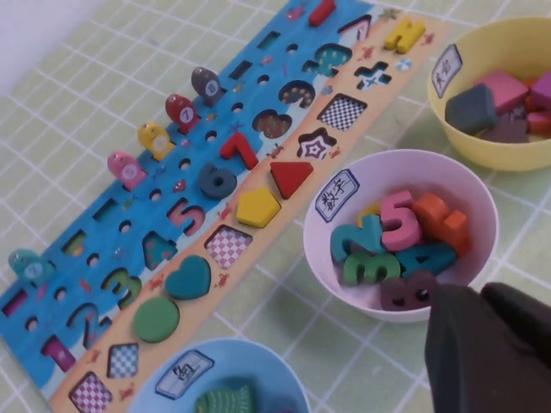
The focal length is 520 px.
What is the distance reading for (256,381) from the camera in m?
0.324

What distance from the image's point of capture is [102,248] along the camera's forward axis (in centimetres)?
43.8

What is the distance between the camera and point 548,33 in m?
0.370

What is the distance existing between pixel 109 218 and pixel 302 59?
0.758 ft

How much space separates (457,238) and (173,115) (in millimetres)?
272

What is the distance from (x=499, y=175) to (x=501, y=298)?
0.981 feet

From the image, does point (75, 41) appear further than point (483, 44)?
Yes

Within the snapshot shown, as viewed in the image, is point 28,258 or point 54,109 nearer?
point 28,258

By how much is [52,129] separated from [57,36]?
0.520 ft

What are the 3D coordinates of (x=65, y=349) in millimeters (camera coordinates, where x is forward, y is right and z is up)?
(392, -153, -102)

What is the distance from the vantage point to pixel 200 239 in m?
0.414

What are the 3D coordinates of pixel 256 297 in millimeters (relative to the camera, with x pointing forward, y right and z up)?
(375, -10, -61)

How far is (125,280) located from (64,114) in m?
0.227

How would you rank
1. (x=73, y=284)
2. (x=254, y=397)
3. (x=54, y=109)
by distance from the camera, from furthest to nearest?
(x=54, y=109)
(x=73, y=284)
(x=254, y=397)

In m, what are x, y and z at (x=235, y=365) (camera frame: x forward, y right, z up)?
(0.324, -0.021, -0.094)

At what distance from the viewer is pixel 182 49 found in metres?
0.557

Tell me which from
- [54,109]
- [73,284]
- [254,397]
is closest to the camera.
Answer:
[254,397]

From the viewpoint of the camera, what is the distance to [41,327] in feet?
1.339

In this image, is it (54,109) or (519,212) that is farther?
(54,109)

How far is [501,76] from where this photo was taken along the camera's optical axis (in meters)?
0.398

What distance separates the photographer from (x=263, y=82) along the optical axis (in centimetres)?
50.2

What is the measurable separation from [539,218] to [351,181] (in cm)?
12.6

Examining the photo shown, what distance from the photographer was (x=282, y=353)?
0.348 metres
